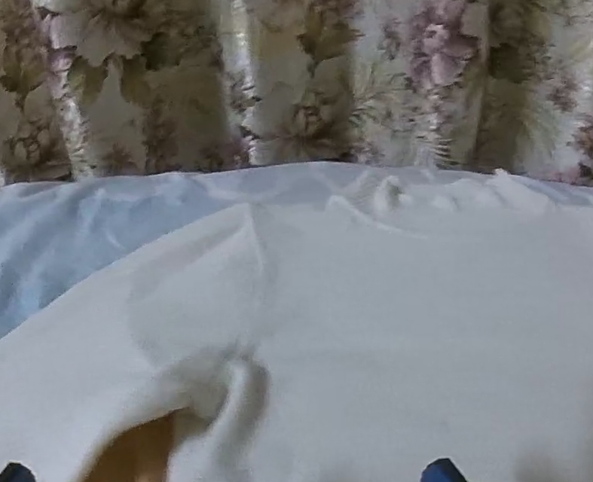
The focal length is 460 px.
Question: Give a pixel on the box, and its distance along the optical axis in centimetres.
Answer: Not in view.

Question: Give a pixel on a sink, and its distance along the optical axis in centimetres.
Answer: Not in frame.

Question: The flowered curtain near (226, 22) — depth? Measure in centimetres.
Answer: 52.1

